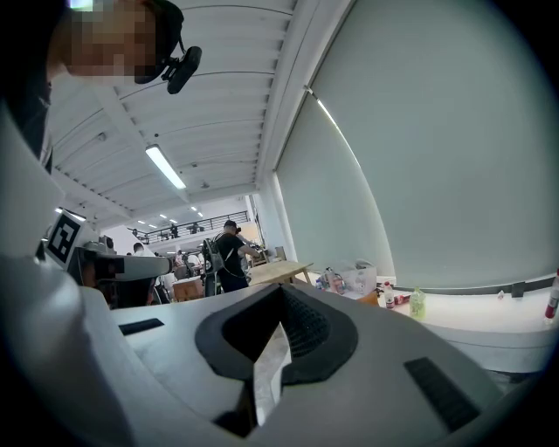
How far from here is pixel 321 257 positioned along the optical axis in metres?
1.707

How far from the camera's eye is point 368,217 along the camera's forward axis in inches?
37.51

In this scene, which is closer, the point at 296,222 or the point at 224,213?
the point at 296,222

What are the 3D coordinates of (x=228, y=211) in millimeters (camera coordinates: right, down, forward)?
(-2024, -262, 4859)

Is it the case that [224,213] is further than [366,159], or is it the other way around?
[224,213]

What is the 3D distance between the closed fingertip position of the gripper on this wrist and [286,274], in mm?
1445

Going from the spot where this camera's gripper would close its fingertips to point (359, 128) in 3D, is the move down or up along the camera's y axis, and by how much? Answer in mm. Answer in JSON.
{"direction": "up", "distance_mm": 728}

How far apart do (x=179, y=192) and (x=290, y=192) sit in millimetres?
2547

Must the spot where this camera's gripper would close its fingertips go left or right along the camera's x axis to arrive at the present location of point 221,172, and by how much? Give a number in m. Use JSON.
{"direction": "left", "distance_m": 1.339}

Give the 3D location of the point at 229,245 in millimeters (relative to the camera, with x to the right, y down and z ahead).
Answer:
(-667, 351, 1614)

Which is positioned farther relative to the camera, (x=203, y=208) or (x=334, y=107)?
(x=203, y=208)

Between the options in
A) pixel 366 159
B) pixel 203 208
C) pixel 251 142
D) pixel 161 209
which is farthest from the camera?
pixel 203 208

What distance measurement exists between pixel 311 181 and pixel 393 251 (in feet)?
3.835

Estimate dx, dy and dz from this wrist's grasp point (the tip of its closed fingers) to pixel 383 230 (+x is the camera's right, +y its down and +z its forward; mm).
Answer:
(776, 34, 734)

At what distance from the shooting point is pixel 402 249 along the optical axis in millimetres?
693

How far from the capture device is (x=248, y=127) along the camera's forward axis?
6.006 feet

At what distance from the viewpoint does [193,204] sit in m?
3.180

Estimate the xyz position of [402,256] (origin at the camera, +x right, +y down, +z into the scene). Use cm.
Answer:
(82.7, 25.8, 69.6)

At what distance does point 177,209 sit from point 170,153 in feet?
6.349

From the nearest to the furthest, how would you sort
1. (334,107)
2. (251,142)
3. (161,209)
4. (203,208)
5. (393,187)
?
(393,187) < (334,107) < (251,142) < (161,209) < (203,208)

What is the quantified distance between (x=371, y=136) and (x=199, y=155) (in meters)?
2.520

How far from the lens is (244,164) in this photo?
275.0 cm

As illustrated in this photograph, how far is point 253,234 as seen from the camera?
5.064m

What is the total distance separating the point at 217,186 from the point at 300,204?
96.42 inches

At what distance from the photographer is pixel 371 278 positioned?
981 mm

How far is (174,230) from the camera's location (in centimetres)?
464.0

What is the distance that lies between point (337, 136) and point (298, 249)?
6.257ft
